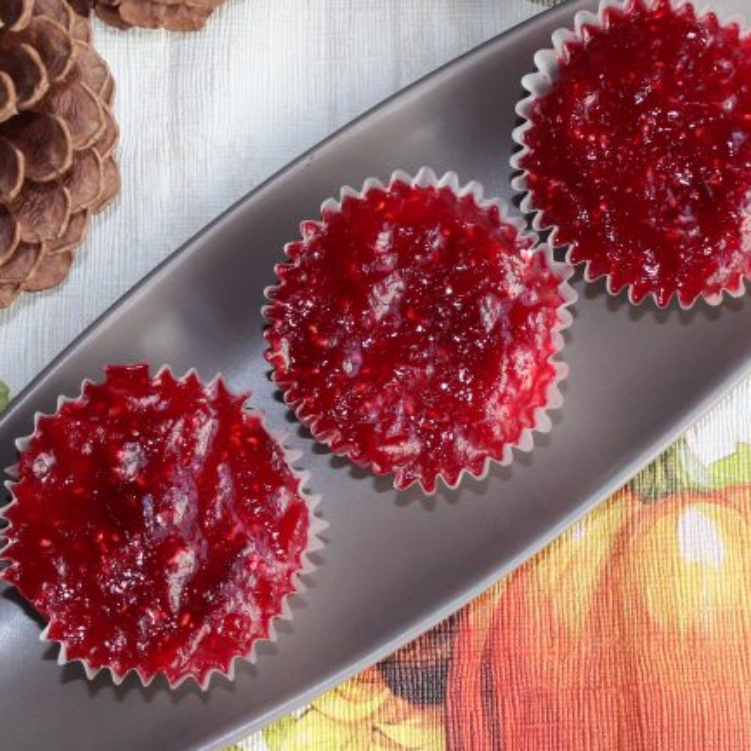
Tell me the width of the red cranberry jello dessert at column 420, row 332 in the real world. [centimeters] Digits only. 6.5
Tell me the width of the pleated paper baking cup at column 153, row 528 in the real world. [centimeters] Digits only. 6.6
Kindly provide the distance between the red cranberry jello dessert at column 420, row 332 and the white fluted cupcake liner at column 297, row 578. [centimeters] Digits only. 6.6
